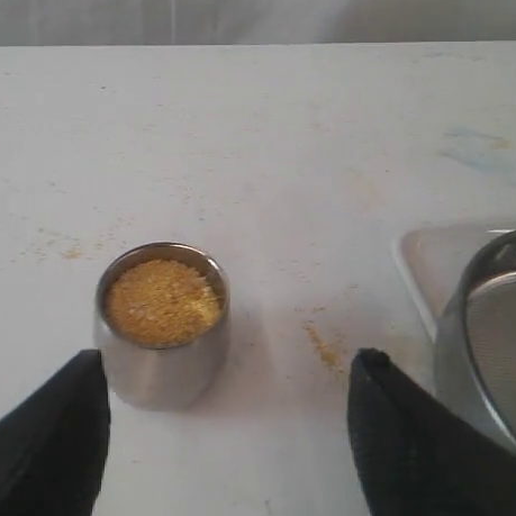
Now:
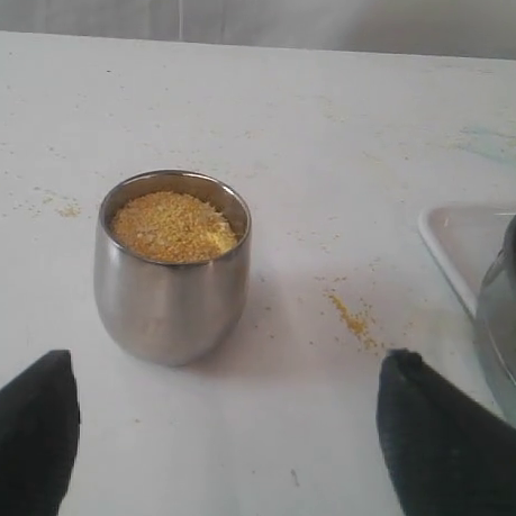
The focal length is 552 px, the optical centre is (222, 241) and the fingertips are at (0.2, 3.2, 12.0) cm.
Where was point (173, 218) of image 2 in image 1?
[161, 291]
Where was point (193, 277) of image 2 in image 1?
[178, 354]
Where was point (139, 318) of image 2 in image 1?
[134, 386]
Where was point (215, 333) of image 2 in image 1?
[200, 388]
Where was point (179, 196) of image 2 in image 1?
[167, 264]
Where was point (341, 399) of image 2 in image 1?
[312, 431]
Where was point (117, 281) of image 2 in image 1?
[112, 357]
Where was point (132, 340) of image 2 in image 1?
[128, 396]
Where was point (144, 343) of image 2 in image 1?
[139, 400]
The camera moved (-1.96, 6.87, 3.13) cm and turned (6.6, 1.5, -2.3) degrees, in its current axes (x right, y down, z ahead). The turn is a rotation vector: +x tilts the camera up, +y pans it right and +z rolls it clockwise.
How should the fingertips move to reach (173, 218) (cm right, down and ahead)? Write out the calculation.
In image 1: (161, 291)
Lens distortion: small
With the camera's turn undone = (161, 291) rotated by (-6.6, -1.5, 2.3) degrees = (142, 353)
Shift in y = 353 − 218 = 135 px
Pixels from centre = 353 − 241 = 112 px
Depth = (focal length × move down − pixels from centre × move ahead) / shift = (552 × 6.87 − 112 × 3.13) / 135 = (3792.24 − 350.56) / 135 = 3441.68 / 135 = 25.5 cm
Right of the camera = (x − centre x) × depth / focal length = (173 − 222) × 25.5 / 552 = -2.3 cm
Down from the camera = (y − centre y) × depth / focal length = (218 − 241) × 25.5 / 552 = -1.1 cm
Offset = (right, down, depth) − fingertips = (-2.3, -1.1, 25.5) − (0.2, 3.2, 12.0) = (-2.5, -4.3, 13.5) cm
Would closing now pinch that exact spot? no
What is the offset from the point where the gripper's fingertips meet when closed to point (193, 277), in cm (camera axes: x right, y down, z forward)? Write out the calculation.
In image 1: (178, 354)
Lens distortion: small
With the camera's turn undone = (178, 354) rotated by (-6.6, -1.5, 2.3) degrees = (156, 420)
Shift in y = 420 − 277 = 143 px
Pixels from centre = 420 − 241 = 179 px
Depth = (focal length × move down − pixels from centre × move ahead) / shift = (552 × 6.87 − 179 × 3.13) / 143 = (3792.24 − 560.27) / 143 = 3231.97 / 143 = 22.6 cm
Right of the camera = (x − centre x) × depth / focal length = (193 − 222) × 22.6 / 552 = -1.2 cm
Down from the camera = (y − centre y) × depth / focal length = (277 − 241) × 22.6 / 552 = 1.5 cm
Offset = (right, down, depth) − fingertips = (-1.2, 1.5, 22.6) − (0.2, 3.2, 12.0) = (-1.4, -1.7, 10.6) cm
Would closing now pinch that exact spot? no
